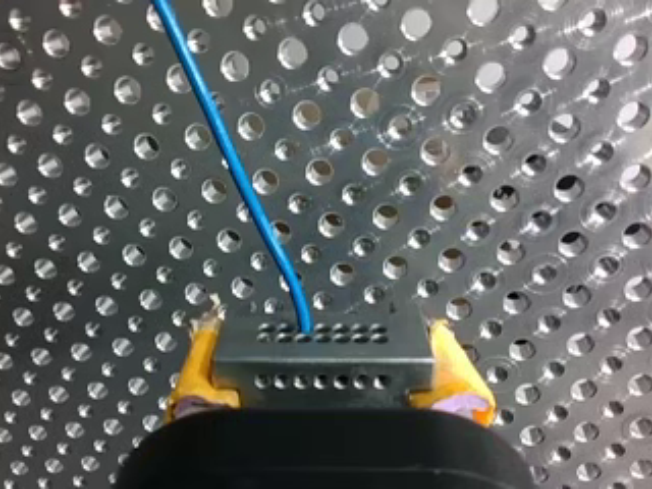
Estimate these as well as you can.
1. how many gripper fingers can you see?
two of them
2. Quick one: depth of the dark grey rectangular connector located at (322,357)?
11.4 cm.
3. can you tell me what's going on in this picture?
a gripper with yellow-orange fingers is holding a grey block with rows of holes, and a blue wire runs down to it. behind it is a shiny metal surface covered in round holes. a dark, rounded shape fills the bottom of the view.
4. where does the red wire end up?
the wire is actually blue, and its end is at the holes in the grey block.
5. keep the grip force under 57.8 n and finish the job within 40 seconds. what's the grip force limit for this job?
57.8 n
